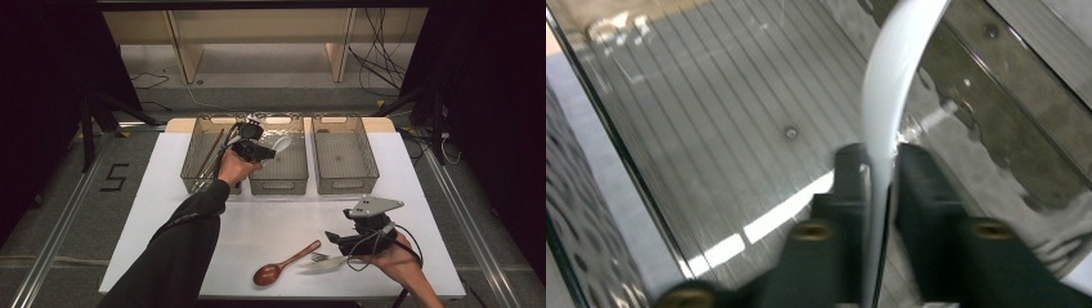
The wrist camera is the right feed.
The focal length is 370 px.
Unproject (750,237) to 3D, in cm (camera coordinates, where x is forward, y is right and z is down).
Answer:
(19.5, -3.5, 4.4)

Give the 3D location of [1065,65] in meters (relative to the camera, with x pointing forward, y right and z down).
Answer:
(0.274, 0.198, -0.072)

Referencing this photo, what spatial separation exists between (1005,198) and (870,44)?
13.4cm

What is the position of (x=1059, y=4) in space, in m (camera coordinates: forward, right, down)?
(0.288, 0.203, -0.127)

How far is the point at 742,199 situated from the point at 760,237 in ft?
0.077

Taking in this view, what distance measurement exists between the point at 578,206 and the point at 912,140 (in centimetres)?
17.5

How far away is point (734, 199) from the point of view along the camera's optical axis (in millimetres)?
202

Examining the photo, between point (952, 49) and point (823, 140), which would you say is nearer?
point (952, 49)

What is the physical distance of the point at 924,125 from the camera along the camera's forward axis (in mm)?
230

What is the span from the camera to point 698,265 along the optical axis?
187 millimetres

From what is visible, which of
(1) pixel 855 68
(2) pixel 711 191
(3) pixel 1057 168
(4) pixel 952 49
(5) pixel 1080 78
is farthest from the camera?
(5) pixel 1080 78

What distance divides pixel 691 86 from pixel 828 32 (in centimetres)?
9.9

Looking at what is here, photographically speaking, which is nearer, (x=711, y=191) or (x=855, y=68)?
(x=711, y=191)

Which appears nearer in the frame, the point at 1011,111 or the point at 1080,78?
the point at 1011,111

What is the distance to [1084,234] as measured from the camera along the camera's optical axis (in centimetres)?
14.3

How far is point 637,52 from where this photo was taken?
0.755ft

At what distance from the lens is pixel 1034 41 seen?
0.917ft

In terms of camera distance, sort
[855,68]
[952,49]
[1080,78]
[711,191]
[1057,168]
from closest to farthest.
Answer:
[1057,168]
[952,49]
[711,191]
[855,68]
[1080,78]

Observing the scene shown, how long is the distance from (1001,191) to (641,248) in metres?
0.206

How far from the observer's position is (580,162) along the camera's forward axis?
0.191 metres

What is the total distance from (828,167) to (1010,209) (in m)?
0.115

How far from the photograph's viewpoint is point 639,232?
192mm

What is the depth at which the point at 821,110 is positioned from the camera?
0.756ft
